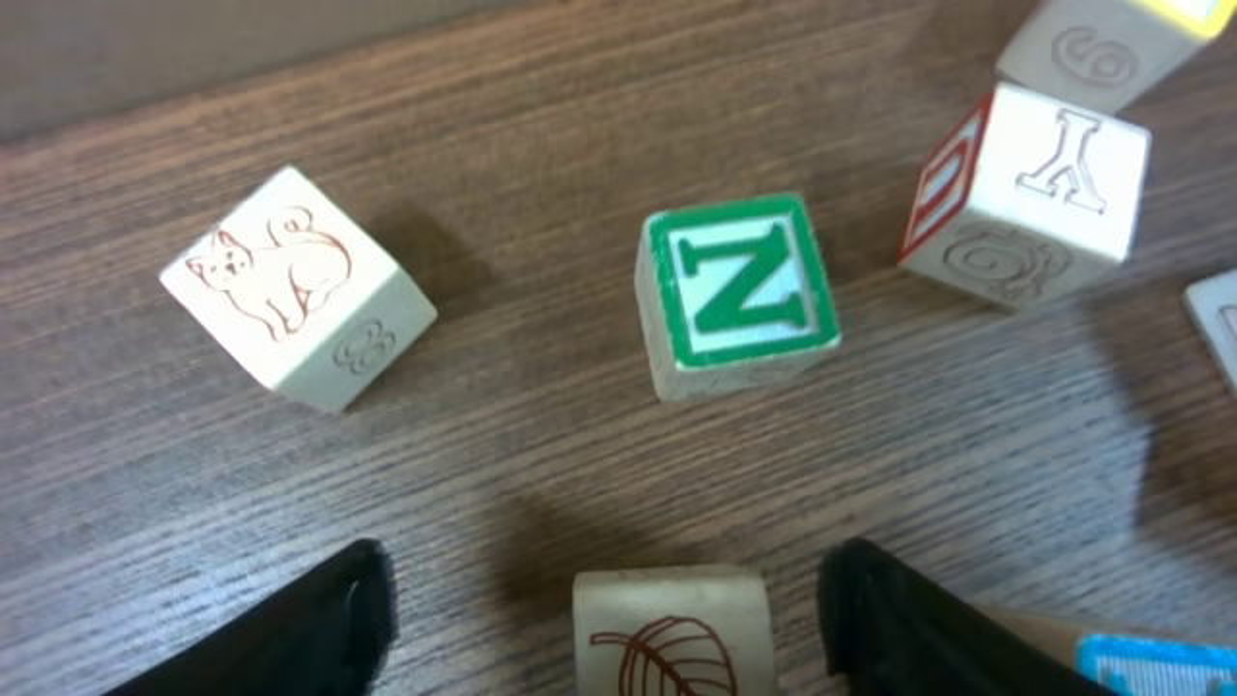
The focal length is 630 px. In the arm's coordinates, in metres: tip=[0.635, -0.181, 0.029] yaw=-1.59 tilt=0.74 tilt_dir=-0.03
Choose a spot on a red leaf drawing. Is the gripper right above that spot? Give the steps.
Red leaf drawing: pixel (677, 658)
Spot straight below the gripper: (612, 569)
Gap right in the image ~ 0.009 m
Gap up in the image ~ -0.013 m
Image right, in the arm's axes = (cos(yaw), sin(yaw)) = (cos(-1.59), sin(-1.59)) = (-0.019, -1.000)
Image up, in the arm's axes = (-sin(yaw), cos(yaw)) = (1.000, -0.019)
Move = gap right * image right + gap up * image up = 0.009 * (-0.019, -1.000) + (-0.013) * (1.000, -0.019) = (-0.013, -0.009) m
Goal = tip + move = (0.635, -0.181) + (-0.013, -0.009) = (0.622, -0.190) m
Distance to move = sqrt((-0.013)**2 + (-0.009)**2) = 0.016 m
Lined up (within 0.02 m)? 0.016 < 0.02, so yes
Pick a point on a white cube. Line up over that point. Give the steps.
White cube: pixel (294, 289)
Spot straight below the gripper: (612, 569)
Gap right in the image ~ -0.057 m
Gap up in the image ~ 0.045 m
Image right, in the arm's axes = (cos(yaw), sin(yaw)) = (cos(-1.59), sin(-1.59)) = (-0.019, -1.000)
Image up, in the arm's axes = (-sin(yaw), cos(yaw)) = (1.000, -0.019)
Move = gap right * image right + gap up * image up = -0.057 * (-0.019, -1.000) + 0.045 * (1.000, -0.019) = (0.046, 0.056) m
Goal = tip + move = (0.635, -0.181) + (0.046, 0.056) = (0.681, -0.125) m
Distance to move = sqrt(0.046**2 + 0.056**2) = 0.072 m
Lined up already (within 0.02 m)? 0.072 >= 0.02, so no
